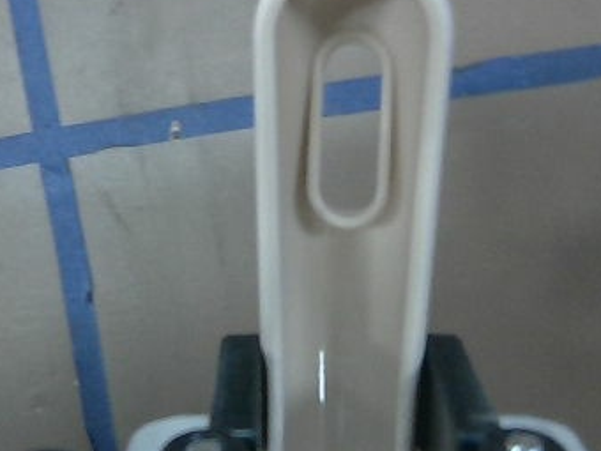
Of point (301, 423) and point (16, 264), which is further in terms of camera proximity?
point (16, 264)

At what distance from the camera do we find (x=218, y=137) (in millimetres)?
246

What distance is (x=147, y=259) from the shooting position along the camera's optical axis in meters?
0.253

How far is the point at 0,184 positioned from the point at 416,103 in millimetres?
162

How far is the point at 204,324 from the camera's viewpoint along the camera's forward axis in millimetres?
252

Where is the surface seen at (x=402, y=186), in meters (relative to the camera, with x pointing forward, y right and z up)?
(0.154, 0.019, 0.007)

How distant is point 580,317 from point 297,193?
118 mm

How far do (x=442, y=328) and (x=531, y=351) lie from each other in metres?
0.026

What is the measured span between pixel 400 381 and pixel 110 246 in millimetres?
130

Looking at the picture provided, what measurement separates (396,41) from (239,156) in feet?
0.332

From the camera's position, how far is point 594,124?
23.1cm

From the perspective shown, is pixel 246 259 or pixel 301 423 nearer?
pixel 301 423

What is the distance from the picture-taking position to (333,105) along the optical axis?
0.786ft

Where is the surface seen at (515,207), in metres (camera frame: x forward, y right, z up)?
(0.236, 0.061, 0.005)

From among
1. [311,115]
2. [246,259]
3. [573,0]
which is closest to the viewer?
[311,115]

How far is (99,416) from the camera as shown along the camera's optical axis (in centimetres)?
26.0

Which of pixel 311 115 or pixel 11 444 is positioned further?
pixel 11 444

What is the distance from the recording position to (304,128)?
0.505 feet

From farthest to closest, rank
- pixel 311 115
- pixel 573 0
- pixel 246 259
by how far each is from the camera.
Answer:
pixel 246 259 → pixel 573 0 → pixel 311 115

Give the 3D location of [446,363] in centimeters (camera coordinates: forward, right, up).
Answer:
(14.3, 2.5, -2.4)

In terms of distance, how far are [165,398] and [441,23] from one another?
16.2 cm

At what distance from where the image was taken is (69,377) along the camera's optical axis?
260 millimetres

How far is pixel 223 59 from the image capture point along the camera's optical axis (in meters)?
0.243
